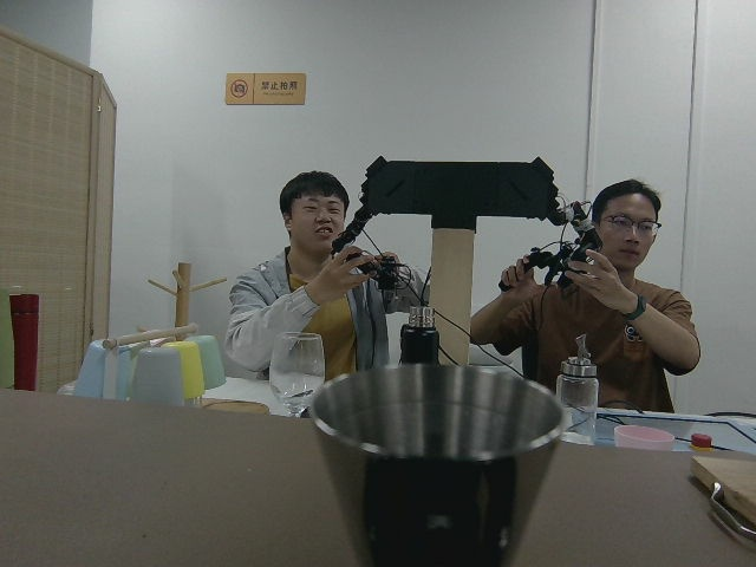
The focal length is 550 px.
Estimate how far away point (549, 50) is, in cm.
250.4
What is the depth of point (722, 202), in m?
2.397
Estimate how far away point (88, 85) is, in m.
1.872
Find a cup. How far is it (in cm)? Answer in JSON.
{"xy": [434, 507], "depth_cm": 20.6}
